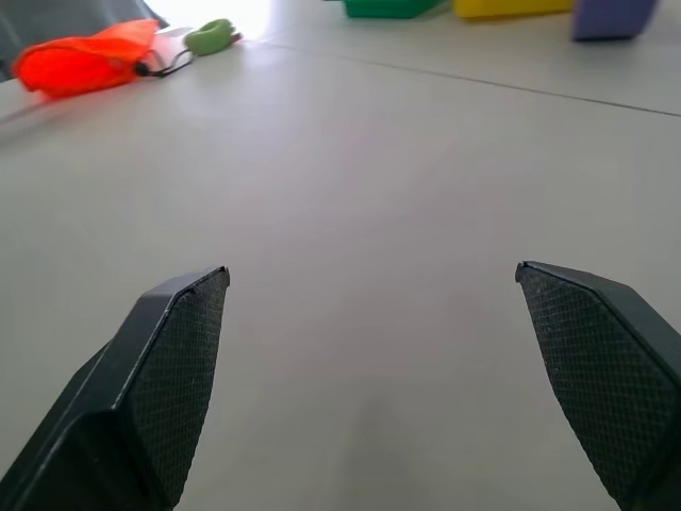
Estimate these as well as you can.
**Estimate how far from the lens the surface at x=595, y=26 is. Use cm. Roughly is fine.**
Roughly 31 cm.

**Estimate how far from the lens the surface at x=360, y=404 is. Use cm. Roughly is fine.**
Roughly 12 cm.

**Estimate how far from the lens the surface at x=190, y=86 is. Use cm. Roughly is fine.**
Roughly 44 cm.

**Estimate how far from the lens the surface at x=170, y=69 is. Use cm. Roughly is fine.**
Roughly 51 cm.

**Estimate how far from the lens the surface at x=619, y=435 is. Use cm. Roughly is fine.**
Roughly 7 cm.

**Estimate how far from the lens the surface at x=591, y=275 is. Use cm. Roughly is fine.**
Roughly 8 cm.

